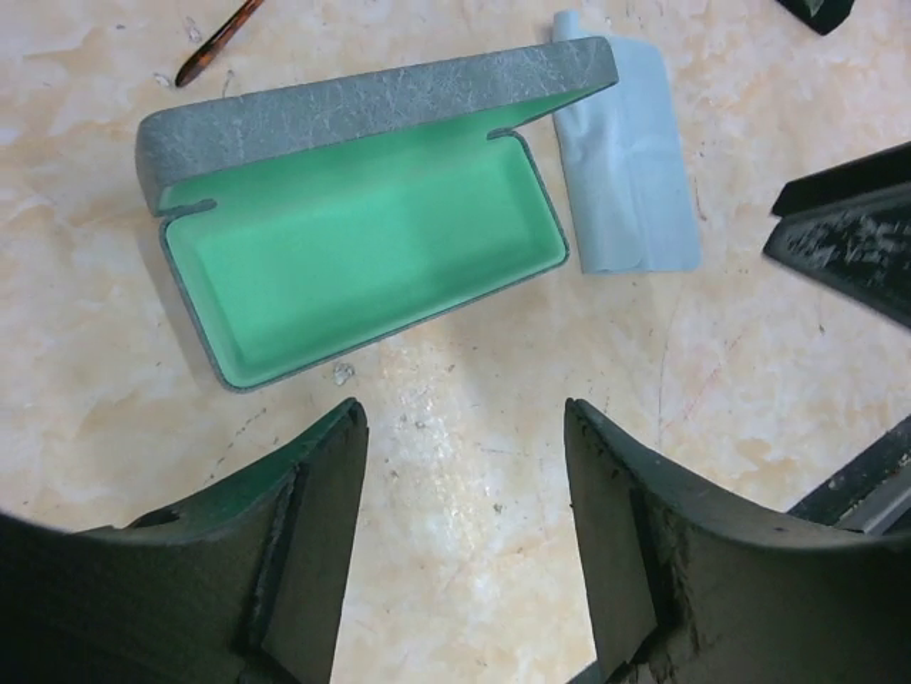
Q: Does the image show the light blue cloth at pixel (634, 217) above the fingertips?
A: Yes.
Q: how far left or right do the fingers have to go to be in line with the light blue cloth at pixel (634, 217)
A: 9.1 centimetres to the right.
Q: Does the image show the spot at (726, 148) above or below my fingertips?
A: Above.
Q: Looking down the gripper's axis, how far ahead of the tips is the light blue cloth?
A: 16.6 centimetres.
